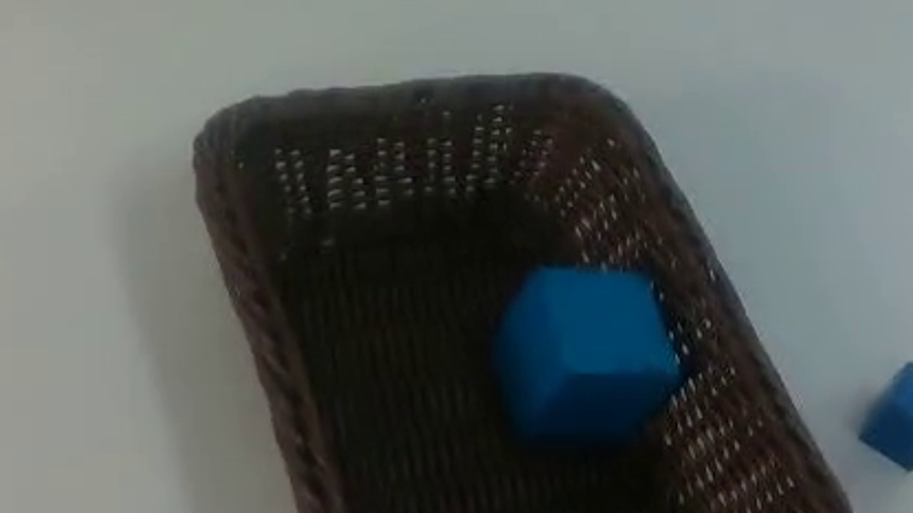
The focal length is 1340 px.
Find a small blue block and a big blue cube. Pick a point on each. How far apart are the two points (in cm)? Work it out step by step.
Small blue block: pixel (911, 419), depth ≈ 57.5 cm
Big blue cube: pixel (584, 353), depth ≈ 49.8 cm
Gap across the image ≈ 14.9 cm
Depth gap = 57.5 - 49.8 = 7.7 cm
Total distance = √(gap across the image² + depth gap²) = √(14.9² + 7.7²) = 16.8 cm
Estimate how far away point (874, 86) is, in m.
0.74
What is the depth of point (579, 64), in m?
0.70
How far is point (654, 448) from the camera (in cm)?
54.8
